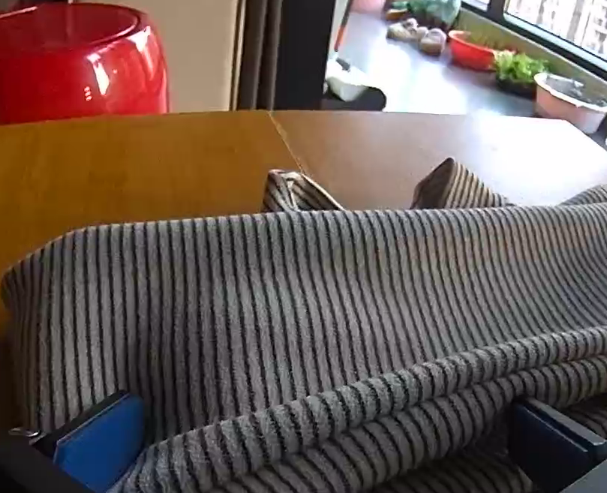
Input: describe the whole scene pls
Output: A striped piece of fabric is spread over a wooden table, with blue-padded gripper jaws at the bottom corners of the view. A shiny red object is at the upper left. In the background there's a bright area by a window with green plants and some basins on the floor.
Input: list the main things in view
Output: striped fabric, wooden table, shiny red object, plants, basins, gripper jaws
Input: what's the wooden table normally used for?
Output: putting things on, eating or working at
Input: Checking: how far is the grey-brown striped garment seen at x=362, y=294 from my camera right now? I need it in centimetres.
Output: It's roughly 15.5 cm from the lens.
